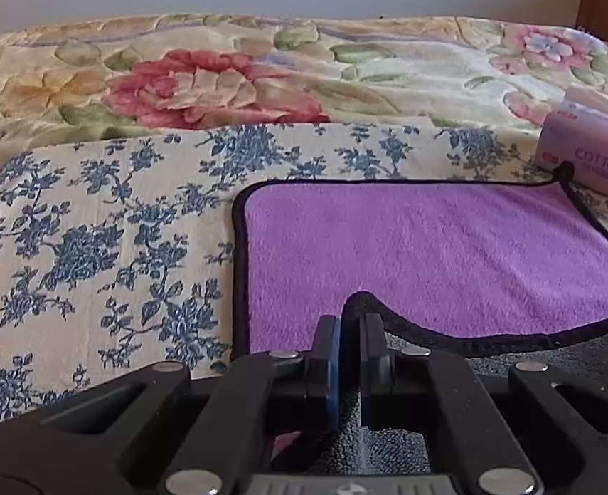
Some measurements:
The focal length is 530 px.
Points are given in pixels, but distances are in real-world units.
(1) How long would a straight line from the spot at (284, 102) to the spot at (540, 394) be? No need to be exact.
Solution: approx 55 centimeters
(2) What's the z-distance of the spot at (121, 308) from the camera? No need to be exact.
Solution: Estimated at 29 centimeters.
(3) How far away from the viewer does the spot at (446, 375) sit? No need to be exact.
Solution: The depth is 9 centimeters.
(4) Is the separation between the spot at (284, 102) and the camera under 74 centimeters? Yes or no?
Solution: Yes.
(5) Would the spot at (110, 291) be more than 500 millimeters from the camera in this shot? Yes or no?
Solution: No.
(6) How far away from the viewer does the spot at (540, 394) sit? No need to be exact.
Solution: The camera is 8 centimeters from the spot at (540, 394).
